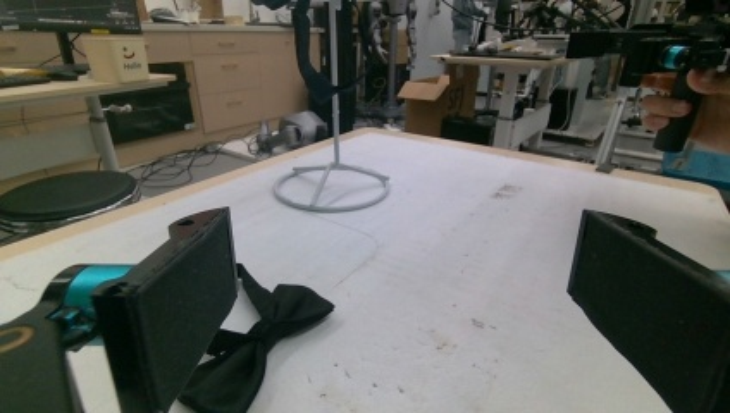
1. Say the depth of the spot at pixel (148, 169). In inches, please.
I'd estimate 92.3 inches.
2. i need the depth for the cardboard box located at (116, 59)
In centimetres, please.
Somewhere near 129.7 centimetres.
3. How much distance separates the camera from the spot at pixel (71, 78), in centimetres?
I'd say 134.0 centimetres.
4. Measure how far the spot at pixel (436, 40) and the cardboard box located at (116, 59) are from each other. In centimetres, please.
Close to 290.3 centimetres.
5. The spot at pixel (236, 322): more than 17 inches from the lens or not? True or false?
False.
